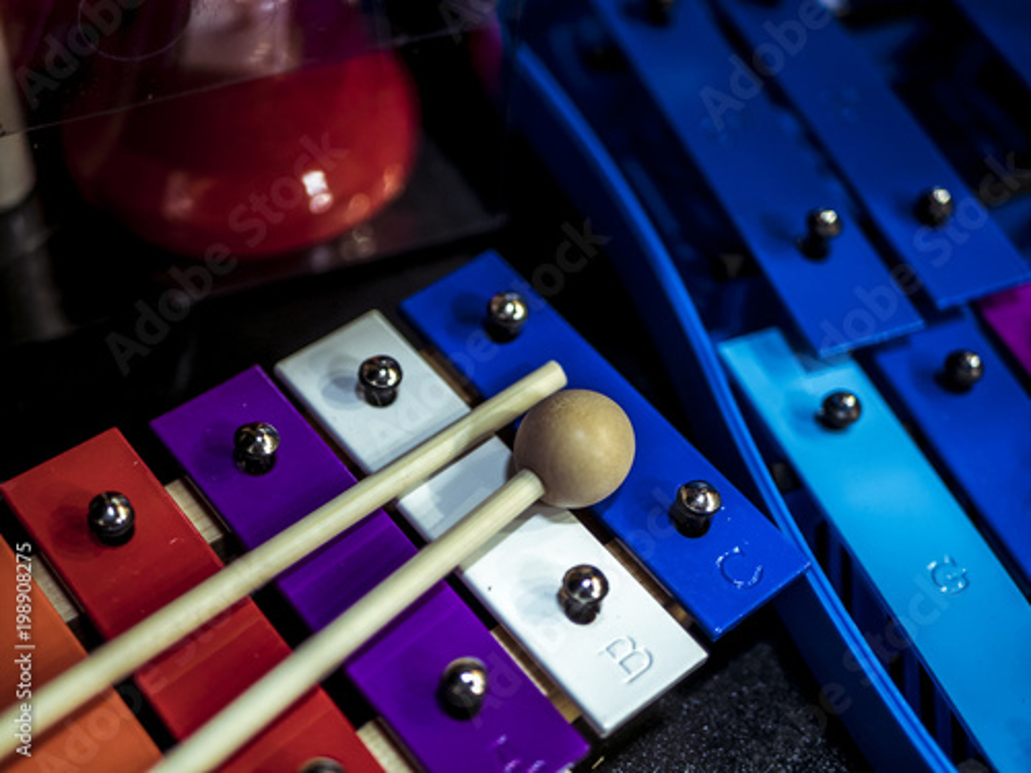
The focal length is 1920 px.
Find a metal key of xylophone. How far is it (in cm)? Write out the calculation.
Pixel: (520, 551)
Endpoints: (318, 341), (656, 695)
Size in pixels = √((656 - 318)² + (695 - 341)²) = 489 px
True size ≈ 9.0 cm
Depth = focal length · true size / size in pixels = 1920 · 9.0 / 489 = 35.3 cm
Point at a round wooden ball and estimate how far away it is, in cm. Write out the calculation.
Pixel: (576, 448)
Endpoints: (539, 405), (613, 491)
Size in pixels = √((613 - 539)² + (491 - 405)²) = 113 px
True size ≈ 2.1 cm
Depth = focal length · true size / size in pixels = 1920 · 2.1 / 113 = 35.7 cm
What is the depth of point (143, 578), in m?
0.341
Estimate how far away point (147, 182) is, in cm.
41.5
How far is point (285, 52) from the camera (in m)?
0.394
